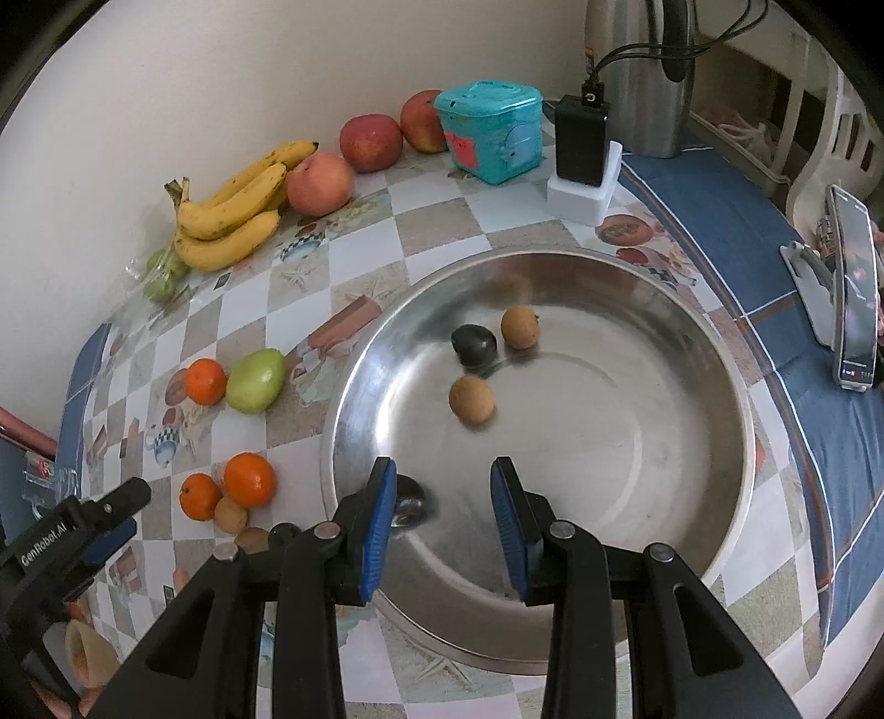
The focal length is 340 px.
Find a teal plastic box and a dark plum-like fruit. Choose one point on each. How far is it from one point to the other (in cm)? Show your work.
Teal plastic box: pixel (489, 130), depth ≈ 22.4 cm
Dark plum-like fruit: pixel (474, 344), depth ≈ 19.5 cm
Gap in the image plane ≈ 18.8 cm
Depth gap = 22.4 - 19.5 = 2.9 cm
Total distance = sqrt(gap in the image plane^2 + depth gap^2) = sqrt(18.8^2 + 2.9^2) = 19.0 cm
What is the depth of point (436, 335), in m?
0.215
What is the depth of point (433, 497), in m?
0.184
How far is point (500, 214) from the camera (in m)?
0.261
